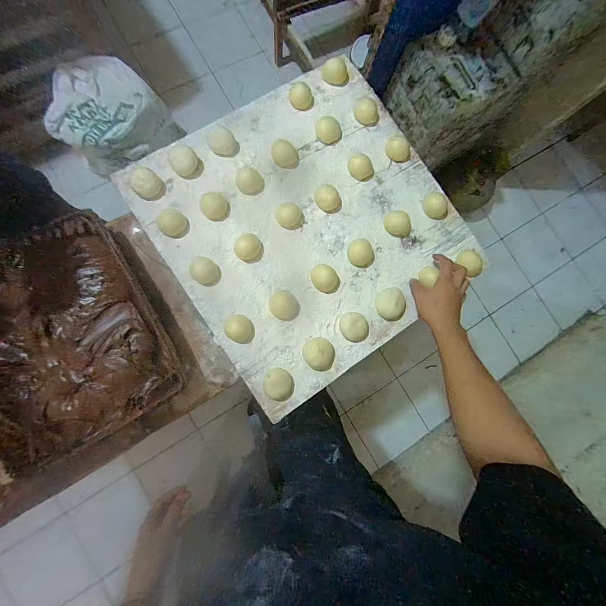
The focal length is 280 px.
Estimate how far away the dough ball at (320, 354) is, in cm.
53.4
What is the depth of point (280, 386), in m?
0.506
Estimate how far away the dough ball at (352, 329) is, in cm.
54.4
